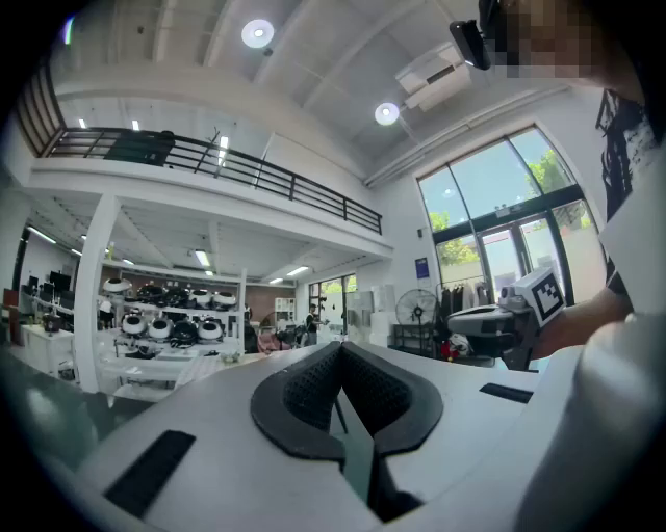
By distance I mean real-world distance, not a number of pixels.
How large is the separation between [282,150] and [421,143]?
3.490 meters

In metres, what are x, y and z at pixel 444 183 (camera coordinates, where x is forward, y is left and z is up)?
(3.449, -2.798, 2.161)

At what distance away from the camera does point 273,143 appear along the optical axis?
9.647 ft

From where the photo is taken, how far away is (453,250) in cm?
323.7

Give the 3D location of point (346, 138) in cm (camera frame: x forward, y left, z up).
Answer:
(404.8, -21.3, 384.4)

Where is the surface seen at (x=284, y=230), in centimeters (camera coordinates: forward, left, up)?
(240.0, 86.2, 55.2)

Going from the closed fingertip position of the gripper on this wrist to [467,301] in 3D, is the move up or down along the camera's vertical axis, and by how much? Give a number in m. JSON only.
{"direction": "down", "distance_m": 0.655}

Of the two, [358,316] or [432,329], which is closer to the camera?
[432,329]

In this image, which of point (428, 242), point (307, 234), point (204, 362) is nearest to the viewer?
point (204, 362)

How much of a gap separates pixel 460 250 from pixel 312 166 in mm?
4074

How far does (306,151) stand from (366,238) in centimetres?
276.1

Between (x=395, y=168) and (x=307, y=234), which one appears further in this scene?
(x=395, y=168)

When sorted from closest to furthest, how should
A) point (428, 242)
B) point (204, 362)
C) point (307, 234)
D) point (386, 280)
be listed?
point (204, 362), point (307, 234), point (428, 242), point (386, 280)

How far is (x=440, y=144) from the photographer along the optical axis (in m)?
3.171

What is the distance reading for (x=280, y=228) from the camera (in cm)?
234.7

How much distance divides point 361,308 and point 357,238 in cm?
198.7

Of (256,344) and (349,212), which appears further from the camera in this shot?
(349,212)

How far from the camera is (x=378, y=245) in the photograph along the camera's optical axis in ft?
12.759

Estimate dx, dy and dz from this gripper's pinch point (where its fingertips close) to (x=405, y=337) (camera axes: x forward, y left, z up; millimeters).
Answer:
(3429, -1630, -1743)

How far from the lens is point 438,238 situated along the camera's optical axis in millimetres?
3502

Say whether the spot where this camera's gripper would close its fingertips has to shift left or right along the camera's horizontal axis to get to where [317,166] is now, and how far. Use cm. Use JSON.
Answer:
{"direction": "left", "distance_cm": 54.8}

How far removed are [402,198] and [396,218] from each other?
24.38 inches

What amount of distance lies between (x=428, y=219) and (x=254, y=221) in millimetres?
3894

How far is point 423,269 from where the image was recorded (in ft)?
11.536

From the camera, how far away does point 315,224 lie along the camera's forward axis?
2.780m

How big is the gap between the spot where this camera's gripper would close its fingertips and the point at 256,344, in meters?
3.375

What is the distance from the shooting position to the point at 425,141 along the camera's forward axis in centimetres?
314.4
